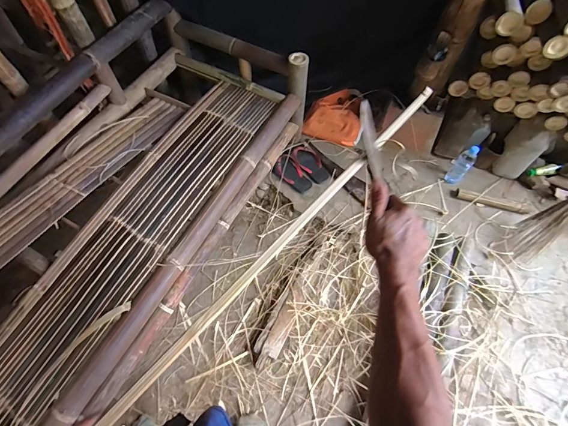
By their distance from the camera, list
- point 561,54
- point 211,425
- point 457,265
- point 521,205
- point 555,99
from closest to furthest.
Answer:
point 211,425, point 561,54, point 555,99, point 457,265, point 521,205

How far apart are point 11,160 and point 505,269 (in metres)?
1.824

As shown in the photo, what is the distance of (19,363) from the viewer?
95.1cm

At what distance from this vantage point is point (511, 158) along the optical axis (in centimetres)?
143.6

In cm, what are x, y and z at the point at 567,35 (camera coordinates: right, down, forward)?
(74.5, -46.7, 89.6)

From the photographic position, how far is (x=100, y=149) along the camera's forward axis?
4.055ft

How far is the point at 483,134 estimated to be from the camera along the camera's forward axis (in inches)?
57.66

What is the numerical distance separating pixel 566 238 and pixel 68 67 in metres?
1.976

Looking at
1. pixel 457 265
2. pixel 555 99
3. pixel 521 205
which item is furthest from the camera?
pixel 521 205

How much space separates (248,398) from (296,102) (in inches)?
43.58

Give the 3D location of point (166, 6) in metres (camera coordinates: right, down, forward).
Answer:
(-0.451, -0.792, 1.306)

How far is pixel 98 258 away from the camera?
107.5cm

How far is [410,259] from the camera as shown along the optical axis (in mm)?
465

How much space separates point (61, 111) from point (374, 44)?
1.241 m

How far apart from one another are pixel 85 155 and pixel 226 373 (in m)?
0.923

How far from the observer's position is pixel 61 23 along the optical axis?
1085mm

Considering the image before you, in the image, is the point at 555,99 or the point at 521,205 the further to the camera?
the point at 521,205

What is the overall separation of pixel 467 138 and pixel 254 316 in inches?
45.93

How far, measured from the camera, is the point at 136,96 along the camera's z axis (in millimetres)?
1384

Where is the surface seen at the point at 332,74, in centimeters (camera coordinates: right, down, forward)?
(22.5, -64.8, 158.7)

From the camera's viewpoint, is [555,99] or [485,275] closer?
[555,99]

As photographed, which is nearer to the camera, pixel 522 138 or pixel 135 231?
pixel 135 231

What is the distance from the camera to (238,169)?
122.1 cm
